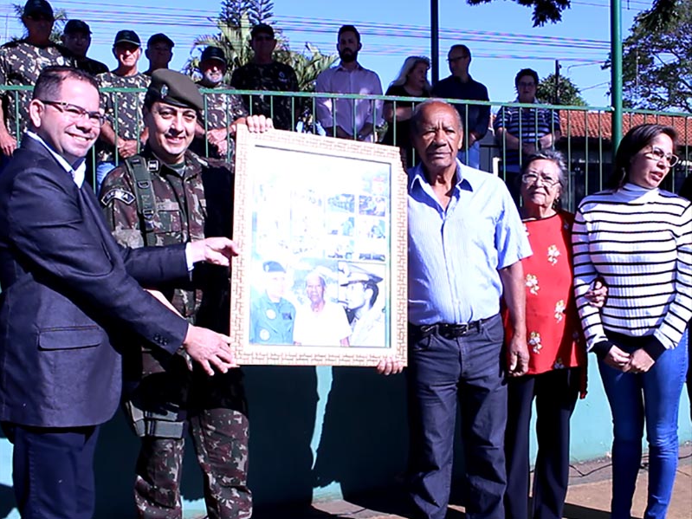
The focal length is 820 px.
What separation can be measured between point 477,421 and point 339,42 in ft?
14.4

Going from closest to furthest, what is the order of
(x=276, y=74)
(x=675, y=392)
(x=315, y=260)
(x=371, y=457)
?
1. (x=315, y=260)
2. (x=675, y=392)
3. (x=371, y=457)
4. (x=276, y=74)

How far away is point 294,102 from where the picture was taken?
4.93 m

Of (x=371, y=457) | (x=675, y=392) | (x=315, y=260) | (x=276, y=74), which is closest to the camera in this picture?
(x=315, y=260)

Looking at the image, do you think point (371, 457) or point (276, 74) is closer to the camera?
point (371, 457)

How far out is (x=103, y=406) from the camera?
279cm

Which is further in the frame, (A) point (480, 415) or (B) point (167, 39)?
(B) point (167, 39)

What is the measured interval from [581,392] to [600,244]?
76 centimetres

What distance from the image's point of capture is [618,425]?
4.04m

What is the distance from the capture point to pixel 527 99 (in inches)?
309

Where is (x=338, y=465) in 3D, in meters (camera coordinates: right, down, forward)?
(-0.05, 1.21, 4.84)

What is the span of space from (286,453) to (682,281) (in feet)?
7.58

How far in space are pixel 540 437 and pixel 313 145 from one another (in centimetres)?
192

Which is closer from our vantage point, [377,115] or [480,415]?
[480,415]

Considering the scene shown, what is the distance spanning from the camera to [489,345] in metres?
3.72

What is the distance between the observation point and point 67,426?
2685mm

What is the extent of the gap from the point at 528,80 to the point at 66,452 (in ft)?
20.1

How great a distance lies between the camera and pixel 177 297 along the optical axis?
328cm

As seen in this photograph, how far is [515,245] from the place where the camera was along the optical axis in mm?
3709

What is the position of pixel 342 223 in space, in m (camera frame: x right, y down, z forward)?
(-0.01, -0.15, 3.40)

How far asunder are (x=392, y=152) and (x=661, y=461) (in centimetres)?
202

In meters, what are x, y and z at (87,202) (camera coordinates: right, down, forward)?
(-0.88, -0.19, 2.80)

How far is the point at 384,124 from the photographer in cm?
584
